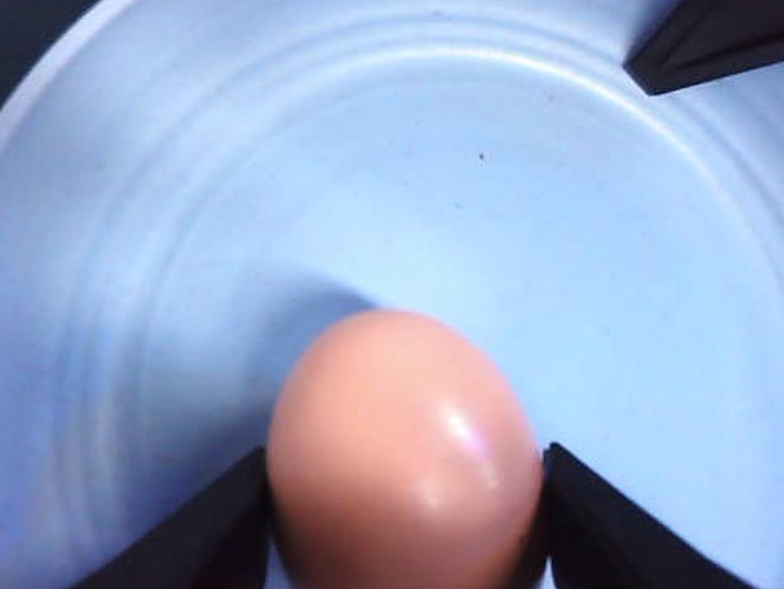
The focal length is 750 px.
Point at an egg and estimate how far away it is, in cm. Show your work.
Pixel: (403, 460)
Opposite edges: (273, 498), (539, 493)
Size in the image = √((539 − 273)² + (498 − 493)²) = 266 px
Actual size ≈ 3.8 cm
Depth = focal length × actual size ÷ size in the image = 750 × 3.8 ÷ 266 = 10.7 cm
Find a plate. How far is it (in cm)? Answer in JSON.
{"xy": [358, 102], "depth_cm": 16.9}
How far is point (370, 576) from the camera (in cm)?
9.8
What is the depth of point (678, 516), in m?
0.166
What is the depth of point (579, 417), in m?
0.167
